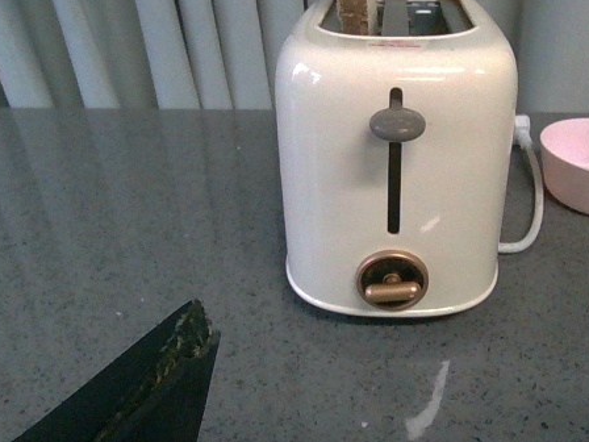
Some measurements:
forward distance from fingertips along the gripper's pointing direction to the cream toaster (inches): 5.3
